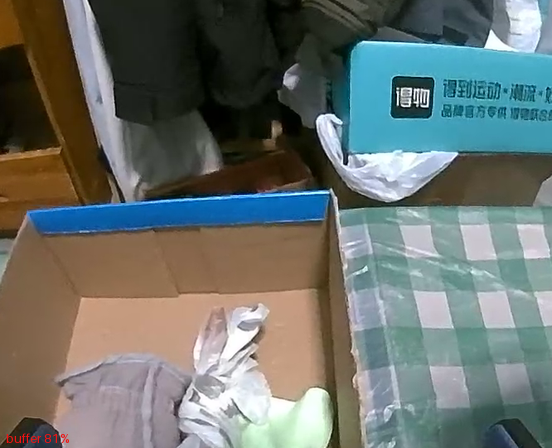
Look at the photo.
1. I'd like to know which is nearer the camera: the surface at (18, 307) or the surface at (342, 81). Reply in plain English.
In the depth comparison of the surface at (18, 307) and the surface at (342, 81), the closer one is the surface at (18, 307).
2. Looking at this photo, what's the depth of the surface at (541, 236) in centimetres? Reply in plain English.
As far as I can tell, the surface at (541, 236) is 44.0 centimeters from the camera.
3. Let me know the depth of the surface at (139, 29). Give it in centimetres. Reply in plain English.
Relative to the camera, the surface at (139, 29) sits at a depth of 55.2 centimeters.
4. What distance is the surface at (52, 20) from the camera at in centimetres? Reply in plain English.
The camera depth at the surface at (52, 20) is 69.0 centimeters.
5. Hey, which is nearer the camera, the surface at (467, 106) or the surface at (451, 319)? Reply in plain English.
Of the surface at (467, 106) and the surface at (451, 319), the lower depth value goes to the surface at (451, 319).
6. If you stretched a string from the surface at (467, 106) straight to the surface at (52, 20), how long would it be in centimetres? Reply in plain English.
The 3D distance between the surface at (467, 106) and the surface at (52, 20) comes to 61.0 centimeters.
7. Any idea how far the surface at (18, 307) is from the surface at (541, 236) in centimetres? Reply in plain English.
The direct distance between the surface at (18, 307) and the surface at (541, 236) works out to 45.3 centimeters.
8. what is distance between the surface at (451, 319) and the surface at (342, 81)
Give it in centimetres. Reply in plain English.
A string stretched from the surface at (451, 319) to the surface at (342, 81) would measure 32.4 centimeters.
